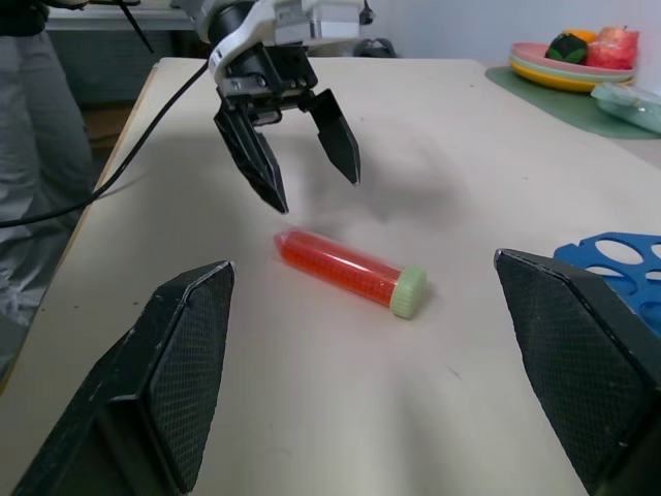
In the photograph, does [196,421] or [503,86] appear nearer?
[196,421]

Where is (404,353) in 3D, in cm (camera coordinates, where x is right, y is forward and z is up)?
(4.7, 24.2, -6.4)

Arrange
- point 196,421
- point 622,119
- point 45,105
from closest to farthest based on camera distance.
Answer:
point 196,421, point 622,119, point 45,105

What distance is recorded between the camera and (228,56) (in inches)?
10.43

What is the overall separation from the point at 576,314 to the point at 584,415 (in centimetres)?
1.7

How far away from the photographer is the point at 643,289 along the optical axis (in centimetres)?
23.9

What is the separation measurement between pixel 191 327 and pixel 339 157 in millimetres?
258

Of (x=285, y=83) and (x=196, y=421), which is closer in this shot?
(x=196, y=421)

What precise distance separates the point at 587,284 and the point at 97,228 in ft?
1.10

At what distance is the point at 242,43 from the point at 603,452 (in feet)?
0.87

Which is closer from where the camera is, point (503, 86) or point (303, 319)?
point (303, 319)

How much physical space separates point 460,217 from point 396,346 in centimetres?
15.9

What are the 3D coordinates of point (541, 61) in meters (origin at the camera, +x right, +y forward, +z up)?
(0.351, 0.659, 0.296)

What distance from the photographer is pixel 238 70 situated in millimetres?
274

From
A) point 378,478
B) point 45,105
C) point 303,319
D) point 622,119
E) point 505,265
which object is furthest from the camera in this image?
point 45,105

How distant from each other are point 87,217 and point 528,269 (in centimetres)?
34.2

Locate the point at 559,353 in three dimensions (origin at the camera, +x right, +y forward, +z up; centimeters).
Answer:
(4.3, 7.4, -2.0)

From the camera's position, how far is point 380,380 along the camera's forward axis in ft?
0.75

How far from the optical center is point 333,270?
0.888ft

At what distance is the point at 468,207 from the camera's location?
1.215 ft

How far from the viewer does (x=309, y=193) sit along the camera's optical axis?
0.37 metres

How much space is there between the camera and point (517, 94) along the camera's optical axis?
2.174 feet

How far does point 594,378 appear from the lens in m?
0.07
